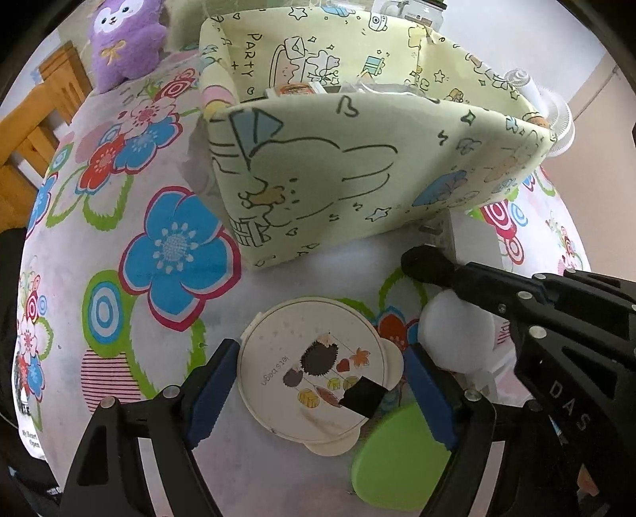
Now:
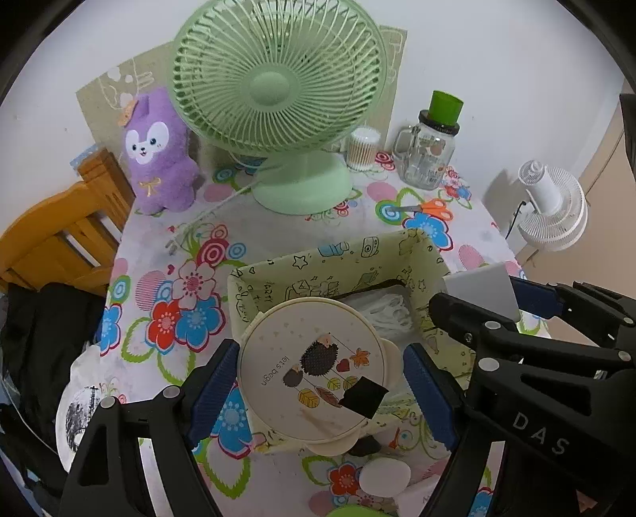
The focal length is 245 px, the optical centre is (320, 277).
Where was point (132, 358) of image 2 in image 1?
[55, 221]
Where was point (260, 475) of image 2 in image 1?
hidden
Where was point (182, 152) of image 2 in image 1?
[153, 17]
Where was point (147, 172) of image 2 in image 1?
[112, 38]
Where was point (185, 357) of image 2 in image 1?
[120, 186]
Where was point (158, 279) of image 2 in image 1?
[104, 129]
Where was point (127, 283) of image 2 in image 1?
[69, 149]
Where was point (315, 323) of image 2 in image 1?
moved
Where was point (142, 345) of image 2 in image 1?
[70, 198]
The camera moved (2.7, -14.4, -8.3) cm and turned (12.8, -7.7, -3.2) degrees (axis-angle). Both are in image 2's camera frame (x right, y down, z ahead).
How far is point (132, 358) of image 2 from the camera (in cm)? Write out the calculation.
Same point in image 1: (55, 221)
Lens distortion: too large to triangulate
Depth ≈ 24.2 cm
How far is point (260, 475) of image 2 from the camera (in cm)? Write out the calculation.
Same point in image 1: hidden, so can't triangulate
Depth ≈ 19.1 cm
